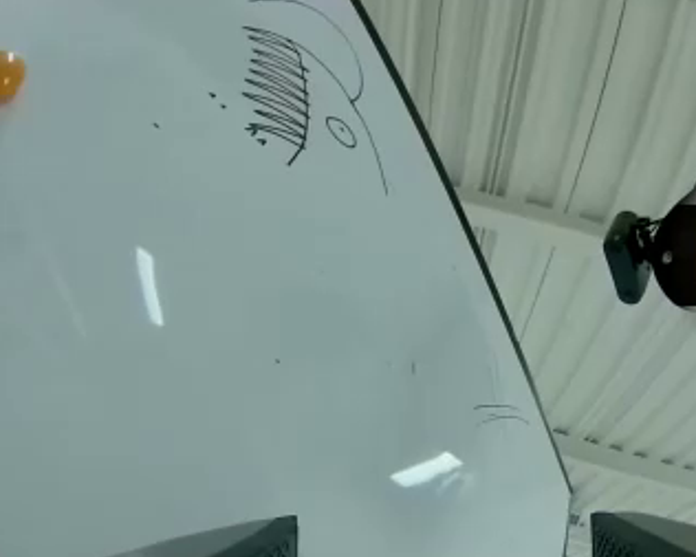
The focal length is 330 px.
[request] Between the surface at (461, 514) and the surface at (164, 467), which is at greater depth?
[reply] The surface at (461, 514).
[request] I'd like to know which is nearer the camera: the surface at (377, 124) or the surface at (346, 271).
[reply] The surface at (346, 271).
[request] The surface at (474, 324) further away than the surface at (562, 227)? Return a boolean.
[reply] False
[request] I want to know how far the surface at (322, 208) is from the camera.
[reply] About 27.6 centimeters.
[request] distance from the surface at (474, 324) to the surface at (461, 514)?
[reply] About 24.4 centimeters.
